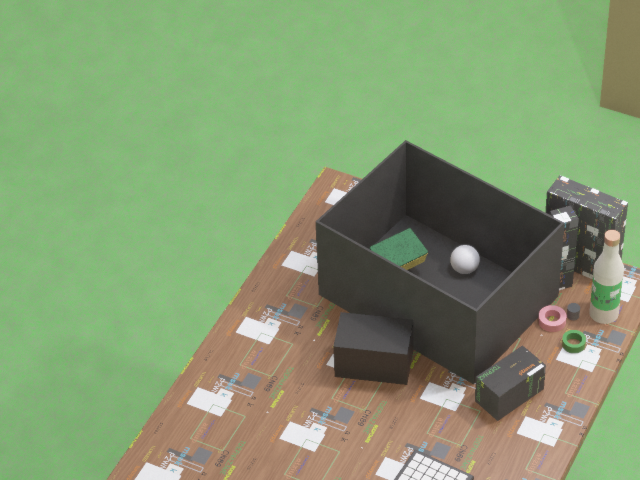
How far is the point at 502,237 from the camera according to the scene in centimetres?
411.5

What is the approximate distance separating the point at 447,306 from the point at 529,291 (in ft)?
0.691

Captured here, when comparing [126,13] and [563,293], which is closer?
[563,293]

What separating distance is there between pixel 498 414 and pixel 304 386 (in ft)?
1.296

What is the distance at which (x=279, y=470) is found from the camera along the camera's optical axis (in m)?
3.829

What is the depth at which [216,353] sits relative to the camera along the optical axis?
404.0 cm

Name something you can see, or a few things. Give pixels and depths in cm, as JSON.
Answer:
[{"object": "sponge", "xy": [402, 249], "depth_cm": 411.0}, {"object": "box", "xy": [373, 348], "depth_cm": 391.0}]

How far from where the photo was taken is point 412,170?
418.1 cm

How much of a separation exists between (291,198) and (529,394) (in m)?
1.798

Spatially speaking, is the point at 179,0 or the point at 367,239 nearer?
the point at 367,239

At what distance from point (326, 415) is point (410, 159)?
59.8cm

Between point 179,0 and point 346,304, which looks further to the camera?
point 179,0

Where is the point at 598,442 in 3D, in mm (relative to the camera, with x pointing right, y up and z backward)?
(699, -508, -4963)

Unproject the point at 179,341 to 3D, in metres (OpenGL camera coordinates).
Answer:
(-0.372, -0.269, -5.237)

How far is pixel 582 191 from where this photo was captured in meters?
4.047

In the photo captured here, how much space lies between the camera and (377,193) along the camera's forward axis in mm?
4138

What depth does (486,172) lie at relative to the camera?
5643mm

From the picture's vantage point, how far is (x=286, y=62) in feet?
19.680
